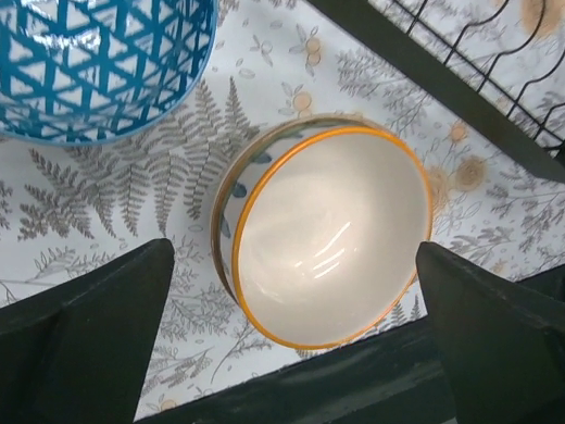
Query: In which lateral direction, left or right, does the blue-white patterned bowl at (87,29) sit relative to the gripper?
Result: left
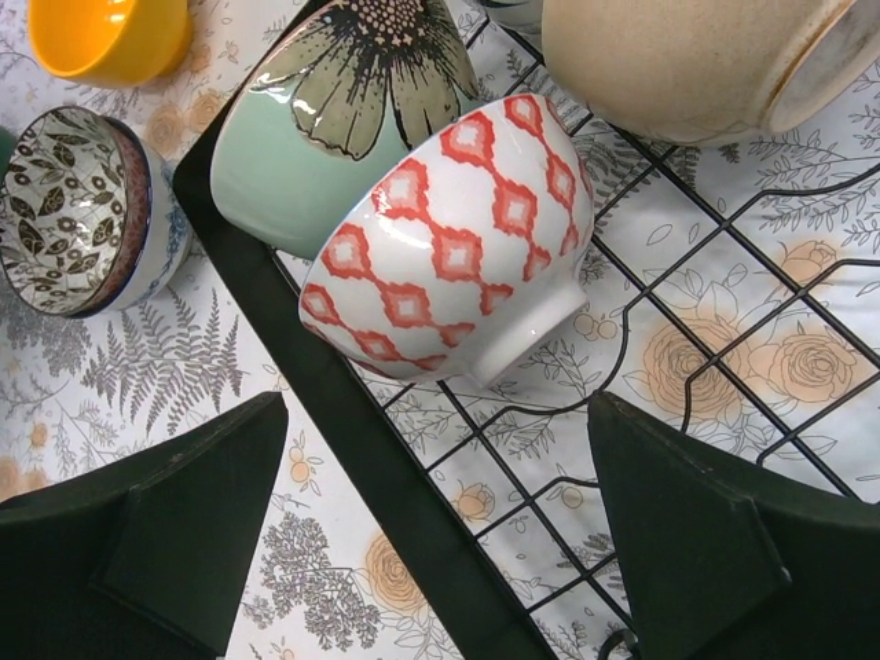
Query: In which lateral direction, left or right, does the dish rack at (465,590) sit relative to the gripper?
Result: right
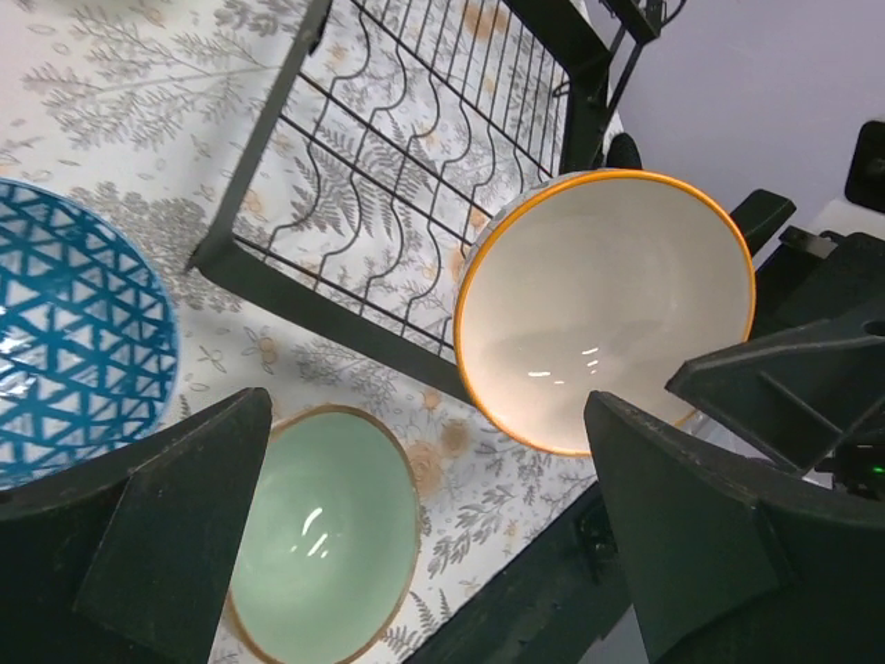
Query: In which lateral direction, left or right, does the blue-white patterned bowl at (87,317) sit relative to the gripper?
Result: left
